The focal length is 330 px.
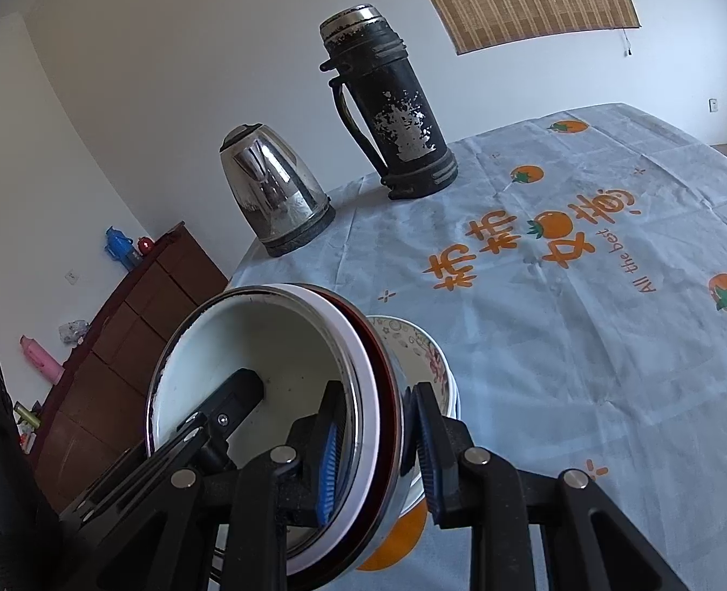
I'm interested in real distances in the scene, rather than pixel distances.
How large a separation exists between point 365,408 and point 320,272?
0.414 meters

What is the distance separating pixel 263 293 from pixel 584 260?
30.0cm

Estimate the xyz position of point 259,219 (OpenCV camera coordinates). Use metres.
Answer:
(-0.196, -0.144, 0.596)

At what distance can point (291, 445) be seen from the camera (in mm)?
86

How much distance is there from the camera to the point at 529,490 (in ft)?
0.209

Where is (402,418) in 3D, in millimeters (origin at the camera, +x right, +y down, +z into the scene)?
(12, 36, 94)

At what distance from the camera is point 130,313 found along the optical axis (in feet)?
5.522

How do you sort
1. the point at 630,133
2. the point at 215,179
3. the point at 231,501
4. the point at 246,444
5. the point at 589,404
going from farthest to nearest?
1. the point at 215,179
2. the point at 630,133
3. the point at 589,404
4. the point at 246,444
5. the point at 231,501

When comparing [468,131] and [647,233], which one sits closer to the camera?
[647,233]

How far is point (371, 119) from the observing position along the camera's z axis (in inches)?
18.44

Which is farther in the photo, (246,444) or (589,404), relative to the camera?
(589,404)

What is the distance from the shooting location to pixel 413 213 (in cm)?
49.6

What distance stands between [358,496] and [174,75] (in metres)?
2.307

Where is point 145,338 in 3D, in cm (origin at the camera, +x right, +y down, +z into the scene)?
(-137.1, 26.0, 174.4)

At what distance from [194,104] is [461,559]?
227.4 centimetres

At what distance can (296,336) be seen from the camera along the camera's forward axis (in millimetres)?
139

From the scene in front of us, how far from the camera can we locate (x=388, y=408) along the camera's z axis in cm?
9.4

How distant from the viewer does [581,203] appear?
336mm

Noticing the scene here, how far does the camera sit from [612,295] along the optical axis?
234 millimetres

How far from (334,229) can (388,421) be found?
52.3 centimetres

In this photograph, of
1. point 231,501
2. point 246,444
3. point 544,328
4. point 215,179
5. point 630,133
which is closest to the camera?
point 231,501

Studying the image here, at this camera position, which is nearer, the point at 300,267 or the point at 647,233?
the point at 647,233

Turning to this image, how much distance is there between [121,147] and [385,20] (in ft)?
8.017
